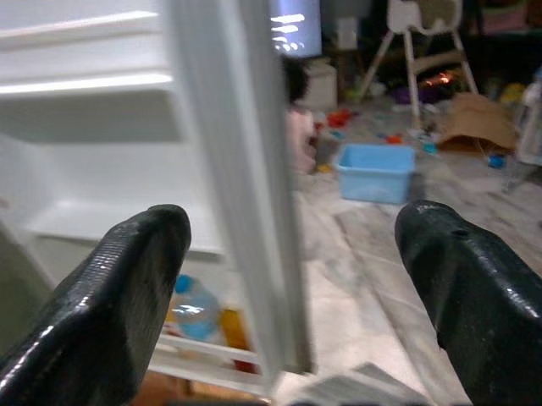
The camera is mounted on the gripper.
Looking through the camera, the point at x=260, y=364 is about 50 centimeters away.
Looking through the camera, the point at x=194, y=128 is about 29 centimeters away.
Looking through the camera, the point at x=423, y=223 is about 9 centimeters away.
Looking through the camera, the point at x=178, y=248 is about 9 centimeters away.
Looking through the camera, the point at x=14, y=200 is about 51 centimeters away.
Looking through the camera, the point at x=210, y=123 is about 30 centimeters away.
